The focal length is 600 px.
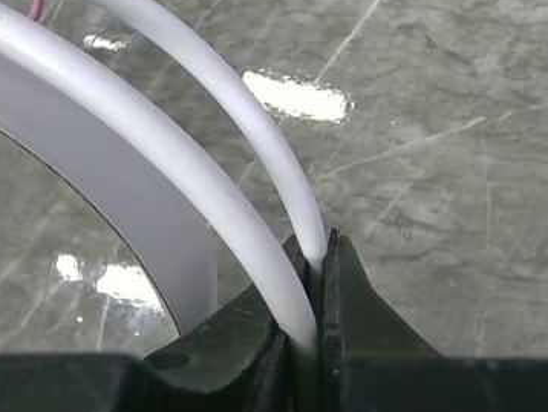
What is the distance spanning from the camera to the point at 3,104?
0.109 m

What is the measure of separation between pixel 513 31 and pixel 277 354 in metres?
0.278

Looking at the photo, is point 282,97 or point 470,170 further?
point 282,97

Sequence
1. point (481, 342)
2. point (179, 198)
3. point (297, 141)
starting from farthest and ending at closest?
point (297, 141) > point (481, 342) > point (179, 198)

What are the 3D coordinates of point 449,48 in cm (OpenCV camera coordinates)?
(9.3, -8.4, 30.9)

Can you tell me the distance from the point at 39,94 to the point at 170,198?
0.030 m

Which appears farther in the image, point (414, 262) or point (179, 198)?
point (414, 262)

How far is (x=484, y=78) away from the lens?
30.5 centimetres

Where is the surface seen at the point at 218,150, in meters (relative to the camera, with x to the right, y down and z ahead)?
(-0.030, -0.031, 0.341)

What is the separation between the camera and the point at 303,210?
12.0 cm

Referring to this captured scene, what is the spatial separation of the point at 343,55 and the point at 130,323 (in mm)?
192

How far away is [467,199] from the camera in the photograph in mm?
307

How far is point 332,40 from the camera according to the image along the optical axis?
32.5 centimetres

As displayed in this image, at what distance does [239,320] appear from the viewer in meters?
0.093

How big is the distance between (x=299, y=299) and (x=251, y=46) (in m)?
0.258

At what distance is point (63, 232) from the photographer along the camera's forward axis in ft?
1.197

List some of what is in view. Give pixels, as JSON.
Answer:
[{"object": "wider white headband", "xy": [22, 75]}, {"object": "thin white headband hoop", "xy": [198, 52]}]

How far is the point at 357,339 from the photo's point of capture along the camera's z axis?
84 mm
